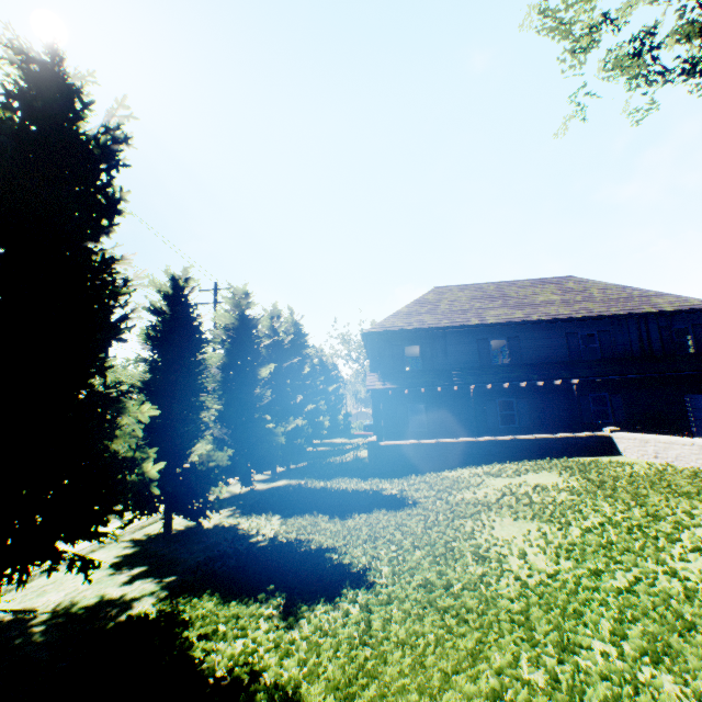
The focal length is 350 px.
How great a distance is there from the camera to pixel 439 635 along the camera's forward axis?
398 cm

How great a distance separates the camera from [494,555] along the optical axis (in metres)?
5.72

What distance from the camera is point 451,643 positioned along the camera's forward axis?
382 cm

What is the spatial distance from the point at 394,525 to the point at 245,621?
4032 millimetres

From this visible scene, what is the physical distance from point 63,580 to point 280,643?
293 inches

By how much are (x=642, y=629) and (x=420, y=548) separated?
353cm

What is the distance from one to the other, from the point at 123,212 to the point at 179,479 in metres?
8.22

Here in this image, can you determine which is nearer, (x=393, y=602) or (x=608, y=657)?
(x=608, y=657)

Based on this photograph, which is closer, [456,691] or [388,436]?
[456,691]

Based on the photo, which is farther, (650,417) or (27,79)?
(650,417)

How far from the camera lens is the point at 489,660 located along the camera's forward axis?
339cm

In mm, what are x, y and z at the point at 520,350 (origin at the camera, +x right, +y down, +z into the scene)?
(9822, -32, 20344)

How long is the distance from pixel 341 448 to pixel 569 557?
2228 cm

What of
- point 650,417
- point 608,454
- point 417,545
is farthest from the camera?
point 650,417

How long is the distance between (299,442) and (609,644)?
2146cm

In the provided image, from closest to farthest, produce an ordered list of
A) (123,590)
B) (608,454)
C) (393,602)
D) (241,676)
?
(241,676), (393,602), (123,590), (608,454)

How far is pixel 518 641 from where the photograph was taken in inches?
143

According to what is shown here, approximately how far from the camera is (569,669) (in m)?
3.07

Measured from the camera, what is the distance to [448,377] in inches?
778

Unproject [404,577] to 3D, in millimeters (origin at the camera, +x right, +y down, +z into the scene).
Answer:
(841, 3579, 5547)

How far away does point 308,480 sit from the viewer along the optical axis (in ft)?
55.5

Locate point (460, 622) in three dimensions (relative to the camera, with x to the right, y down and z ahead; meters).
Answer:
(1.27, 3.16, 4.09)

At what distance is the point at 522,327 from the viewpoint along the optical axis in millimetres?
20609
